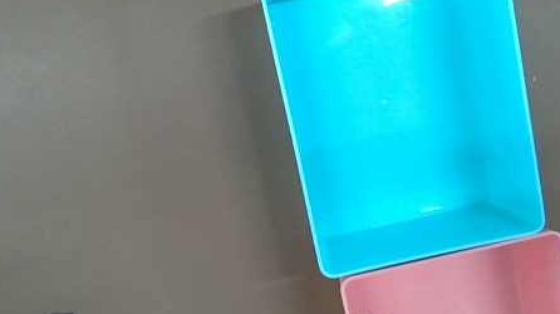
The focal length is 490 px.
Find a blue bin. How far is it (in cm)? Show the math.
Pixel: (393, 35)
Edges: (288, 125), (523, 74)
Size in pixels = √((523 - 288)² + (125 - 74)²) = 240 px
Physical size ≈ 25.6 cm
Depth = focal length · physical size / size in pixels = 490 · 25.6 / 240 = 52.3 cm
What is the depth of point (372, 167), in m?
0.599
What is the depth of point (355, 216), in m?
0.607
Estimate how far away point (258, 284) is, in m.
0.618
